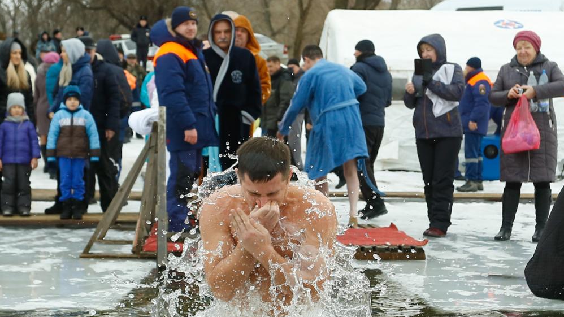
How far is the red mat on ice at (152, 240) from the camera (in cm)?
837.5
